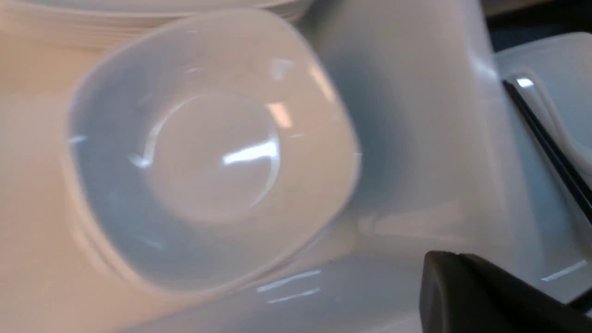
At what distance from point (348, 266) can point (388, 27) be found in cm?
18.1

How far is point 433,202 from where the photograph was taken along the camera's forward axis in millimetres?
256

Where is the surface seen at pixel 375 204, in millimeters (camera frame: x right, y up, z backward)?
(58, -25, -310)

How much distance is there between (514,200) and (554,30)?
33.7 centimetres

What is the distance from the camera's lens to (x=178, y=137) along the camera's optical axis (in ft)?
0.65

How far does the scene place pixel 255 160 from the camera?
20.6cm

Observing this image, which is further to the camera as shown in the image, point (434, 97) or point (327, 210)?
point (434, 97)

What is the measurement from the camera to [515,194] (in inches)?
8.65

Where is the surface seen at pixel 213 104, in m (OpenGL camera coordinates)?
(-0.041, 0.033, -0.205)

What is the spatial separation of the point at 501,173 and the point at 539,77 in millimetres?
278

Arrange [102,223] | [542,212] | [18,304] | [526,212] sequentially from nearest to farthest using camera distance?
[102,223] → [526,212] → [18,304] → [542,212]

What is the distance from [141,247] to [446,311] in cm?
12.5

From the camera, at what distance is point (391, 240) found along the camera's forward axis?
298 mm

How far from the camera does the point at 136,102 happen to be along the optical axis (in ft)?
0.61

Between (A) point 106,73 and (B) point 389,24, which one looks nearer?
(A) point 106,73

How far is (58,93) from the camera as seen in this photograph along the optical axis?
295mm

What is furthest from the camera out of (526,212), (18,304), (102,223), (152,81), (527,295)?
(18,304)

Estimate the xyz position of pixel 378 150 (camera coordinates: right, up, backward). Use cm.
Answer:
(5.8, 1.5, -29.8)

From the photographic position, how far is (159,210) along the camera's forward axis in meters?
0.18

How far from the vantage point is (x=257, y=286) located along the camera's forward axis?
31.0 cm

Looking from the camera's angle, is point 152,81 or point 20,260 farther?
point 20,260

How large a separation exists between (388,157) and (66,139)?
199 millimetres

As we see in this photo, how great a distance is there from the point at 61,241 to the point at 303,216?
0.18m
